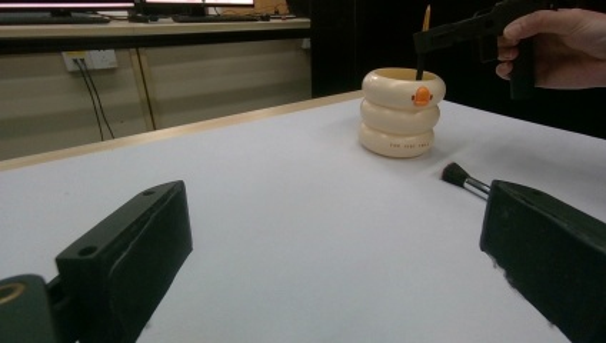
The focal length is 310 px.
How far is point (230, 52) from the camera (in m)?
1.588
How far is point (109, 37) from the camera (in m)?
0.929
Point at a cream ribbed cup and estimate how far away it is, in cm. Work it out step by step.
Location: (398, 107)
Endpoints: (360, 110), (438, 115)
Size in pixels = √((438 − 360)² + (115 − 110)²) = 78 px
Real size ≈ 9.6 cm
Distance = focal length × real size ÷ size in pixels = 310 × 9.6 ÷ 78 = 38.2 cm
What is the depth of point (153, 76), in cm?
140.1
